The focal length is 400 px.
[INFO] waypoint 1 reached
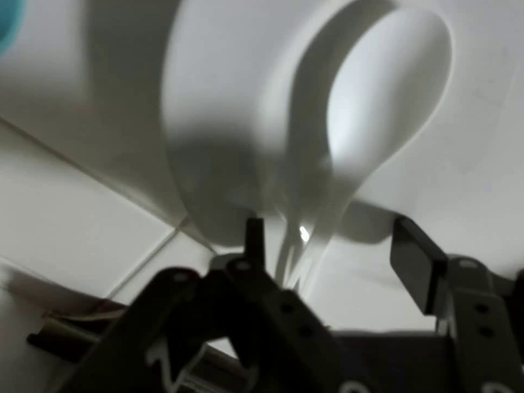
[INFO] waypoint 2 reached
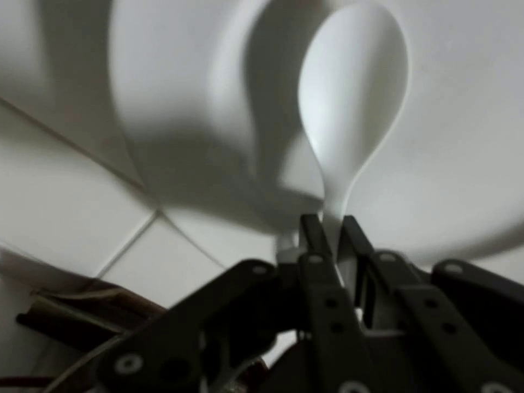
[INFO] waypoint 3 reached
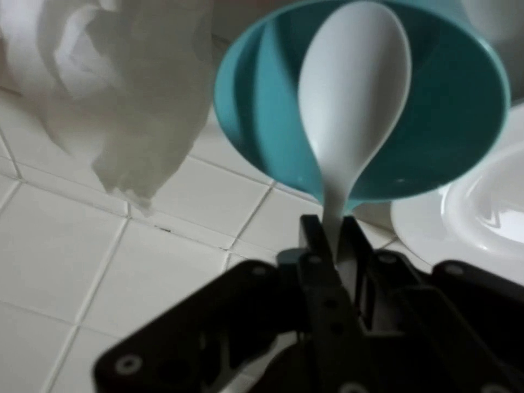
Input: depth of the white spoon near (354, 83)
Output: 5.3 in
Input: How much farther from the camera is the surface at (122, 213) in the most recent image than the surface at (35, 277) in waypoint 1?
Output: 5.8 in
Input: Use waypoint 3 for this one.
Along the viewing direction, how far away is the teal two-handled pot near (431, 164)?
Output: 6.4 in
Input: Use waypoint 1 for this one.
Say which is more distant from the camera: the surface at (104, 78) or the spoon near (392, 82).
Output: the surface at (104, 78)
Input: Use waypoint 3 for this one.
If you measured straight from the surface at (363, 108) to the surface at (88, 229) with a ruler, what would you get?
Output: 13.2 in
